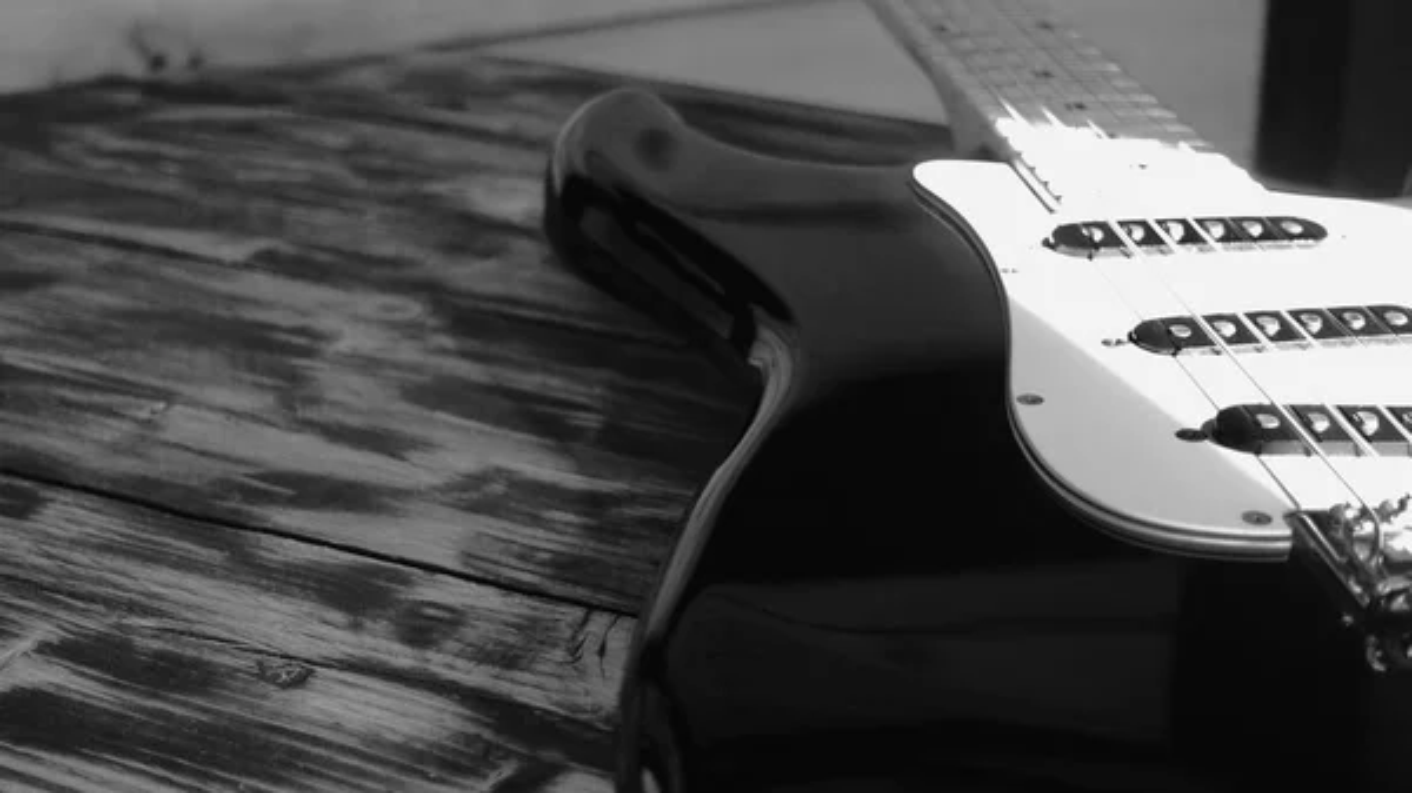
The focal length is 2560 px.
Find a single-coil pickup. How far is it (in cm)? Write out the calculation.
Pixel: (1182, 236)
Opposite edges: (1046, 241), (1326, 231)
Size in pixels = √((1326 - 1046)² + (241 - 231)²) = 280 px
Real size ≈ 7.6 cm
Depth = focal length × real size / size in pixels = 2560 × 7.6 / 280 = 69.5 cm
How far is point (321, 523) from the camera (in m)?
0.705
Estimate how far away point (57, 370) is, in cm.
79.9
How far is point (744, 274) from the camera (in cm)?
71.4
